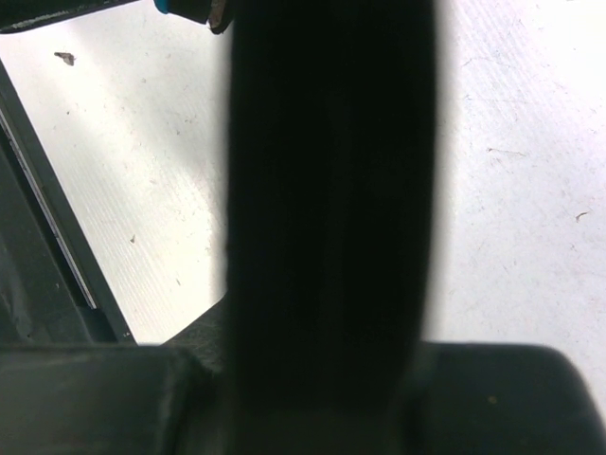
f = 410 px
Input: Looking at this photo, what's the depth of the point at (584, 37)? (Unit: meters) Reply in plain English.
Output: Maybe 0.258 m.
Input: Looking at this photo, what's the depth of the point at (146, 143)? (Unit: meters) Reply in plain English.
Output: Maybe 0.310 m.
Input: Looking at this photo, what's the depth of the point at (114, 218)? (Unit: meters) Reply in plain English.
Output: Maybe 0.316 m.
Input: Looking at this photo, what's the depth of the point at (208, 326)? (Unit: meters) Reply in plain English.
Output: Maybe 0.090 m.
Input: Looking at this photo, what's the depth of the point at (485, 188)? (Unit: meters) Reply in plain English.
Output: Maybe 0.268 m.
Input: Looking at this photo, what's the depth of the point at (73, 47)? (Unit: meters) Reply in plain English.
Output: Maybe 0.321 m.
